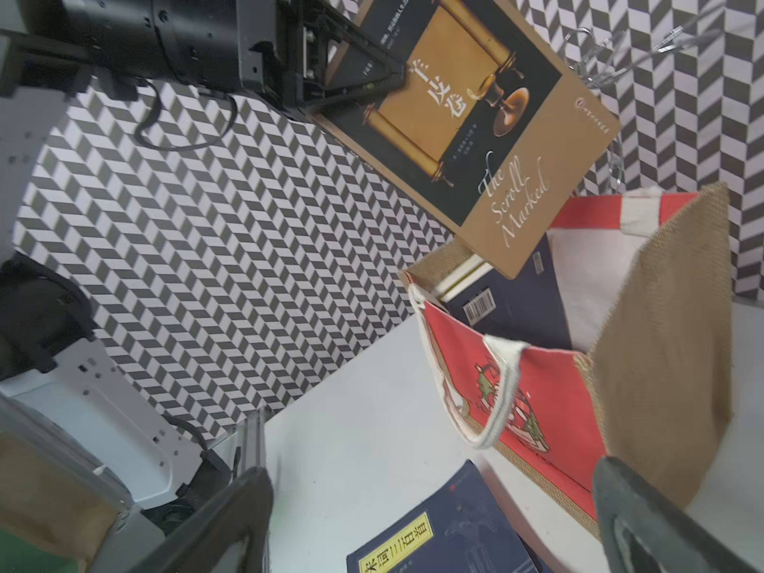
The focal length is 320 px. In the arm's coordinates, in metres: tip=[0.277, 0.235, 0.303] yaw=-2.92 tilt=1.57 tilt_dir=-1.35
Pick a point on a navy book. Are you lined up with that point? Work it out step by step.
Navy book: at (455, 534)
Spot straight below the gripper: below the image
Error right in the image ≈ -0.050 m
Error up in the image ≈ 0.139 m
Image right, in the arm's axes = (cos(yaw), sin(yaw)) = (cos(-2.92), sin(-2.92)) = (-0.976, -0.220)
Image up, in the arm's axes = (-sin(yaw), cos(yaw)) = (0.220, -0.976)
Move = error right × image right + error up × image up = -0.050 × (-0.976, -0.220) + 0.139 × (0.220, -0.976) = (0.079, -0.125) m
Goal = tip + move = (0.277, 0.235) + (0.079, -0.125) = (0.356, 0.110) m
Length of the move = √(0.079² + (-0.125)²) = 0.148 m
Lined up (within 0.02 m)? 0.148 ≥ 0.02, so no
